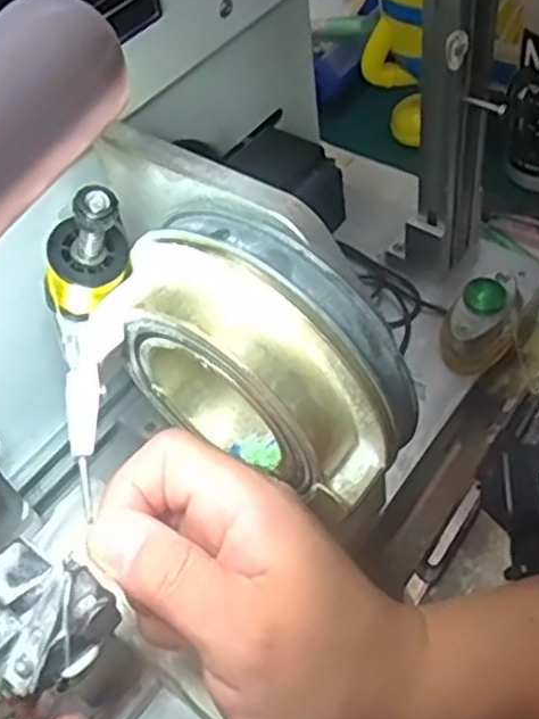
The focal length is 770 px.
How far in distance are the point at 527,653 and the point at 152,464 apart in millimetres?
139

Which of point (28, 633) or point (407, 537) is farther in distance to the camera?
point (407, 537)

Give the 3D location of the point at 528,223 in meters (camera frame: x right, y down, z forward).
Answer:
(0.173, -0.091, 0.503)

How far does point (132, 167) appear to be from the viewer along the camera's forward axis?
283 mm

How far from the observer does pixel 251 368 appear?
9.47 inches

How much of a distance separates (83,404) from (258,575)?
82 millimetres

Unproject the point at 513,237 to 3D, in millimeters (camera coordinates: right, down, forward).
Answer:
(161, -81, 499)

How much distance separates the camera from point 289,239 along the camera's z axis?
24.5 cm

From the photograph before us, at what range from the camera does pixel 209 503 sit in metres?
0.254

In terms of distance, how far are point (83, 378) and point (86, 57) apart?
0.156m

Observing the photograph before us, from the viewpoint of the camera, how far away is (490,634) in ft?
0.855

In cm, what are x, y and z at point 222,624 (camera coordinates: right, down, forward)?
(-1.4, 7.8, 23.4)

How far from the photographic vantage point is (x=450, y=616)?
26.7 centimetres

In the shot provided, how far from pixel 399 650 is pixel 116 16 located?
0.793ft

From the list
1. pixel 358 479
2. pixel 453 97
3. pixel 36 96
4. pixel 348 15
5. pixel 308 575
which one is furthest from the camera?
pixel 348 15

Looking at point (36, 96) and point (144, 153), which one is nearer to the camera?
point (36, 96)

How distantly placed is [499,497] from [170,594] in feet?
0.421

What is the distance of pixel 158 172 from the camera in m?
0.275

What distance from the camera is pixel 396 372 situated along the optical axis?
0.255m

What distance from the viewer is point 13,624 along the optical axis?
0.260 metres

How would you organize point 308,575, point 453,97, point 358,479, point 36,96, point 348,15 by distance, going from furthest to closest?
point 348,15 > point 453,97 > point 358,479 > point 308,575 > point 36,96

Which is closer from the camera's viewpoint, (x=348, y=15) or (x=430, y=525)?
(x=430, y=525)

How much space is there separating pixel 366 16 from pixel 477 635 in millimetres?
469
